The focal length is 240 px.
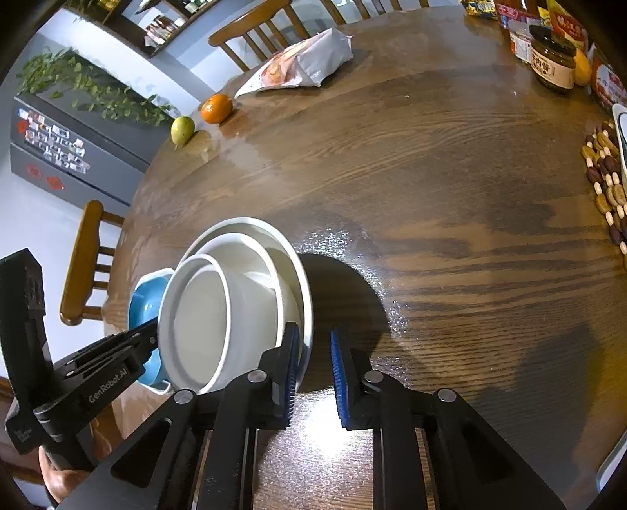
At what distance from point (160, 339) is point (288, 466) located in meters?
0.136

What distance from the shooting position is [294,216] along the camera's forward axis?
20.6 cm

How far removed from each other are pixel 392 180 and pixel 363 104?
0.113 m

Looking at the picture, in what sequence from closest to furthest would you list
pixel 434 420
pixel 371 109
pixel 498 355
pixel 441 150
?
pixel 434 420, pixel 498 355, pixel 441 150, pixel 371 109

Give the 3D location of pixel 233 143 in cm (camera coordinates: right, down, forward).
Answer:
(-11.4, -18.4, 30.9)

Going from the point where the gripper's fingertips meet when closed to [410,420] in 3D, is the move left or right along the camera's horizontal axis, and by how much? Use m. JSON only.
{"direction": "right", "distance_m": 0.027}

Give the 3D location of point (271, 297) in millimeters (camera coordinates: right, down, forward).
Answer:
(-21, 15, 128)

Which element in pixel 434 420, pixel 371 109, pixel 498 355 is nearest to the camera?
pixel 434 420

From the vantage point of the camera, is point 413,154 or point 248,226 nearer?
point 248,226

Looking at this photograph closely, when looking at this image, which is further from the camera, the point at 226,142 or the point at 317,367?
the point at 226,142

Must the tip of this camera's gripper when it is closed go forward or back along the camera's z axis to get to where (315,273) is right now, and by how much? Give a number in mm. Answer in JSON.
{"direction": "forward", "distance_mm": 51}

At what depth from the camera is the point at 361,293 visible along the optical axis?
0.520 feet

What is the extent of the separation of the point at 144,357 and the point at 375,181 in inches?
8.27

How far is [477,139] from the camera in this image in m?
0.141

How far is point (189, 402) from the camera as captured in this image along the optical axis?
6.3cm

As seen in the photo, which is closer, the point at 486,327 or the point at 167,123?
the point at 486,327

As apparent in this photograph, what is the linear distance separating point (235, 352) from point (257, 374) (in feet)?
0.102

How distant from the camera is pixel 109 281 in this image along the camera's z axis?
486mm

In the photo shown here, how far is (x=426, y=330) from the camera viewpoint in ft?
0.430

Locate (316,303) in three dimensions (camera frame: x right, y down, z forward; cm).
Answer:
(0.3, 2.5, 17.3)

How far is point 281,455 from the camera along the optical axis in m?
0.147

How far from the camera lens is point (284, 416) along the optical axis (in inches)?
2.57

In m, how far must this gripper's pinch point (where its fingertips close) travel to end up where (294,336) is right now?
0.028

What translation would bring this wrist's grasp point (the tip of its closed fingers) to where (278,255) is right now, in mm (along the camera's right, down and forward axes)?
(-19, -43, 3)

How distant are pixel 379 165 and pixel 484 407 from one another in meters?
0.191

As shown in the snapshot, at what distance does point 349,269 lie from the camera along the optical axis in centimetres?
16.7

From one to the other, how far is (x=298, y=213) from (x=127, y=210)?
5.548 ft
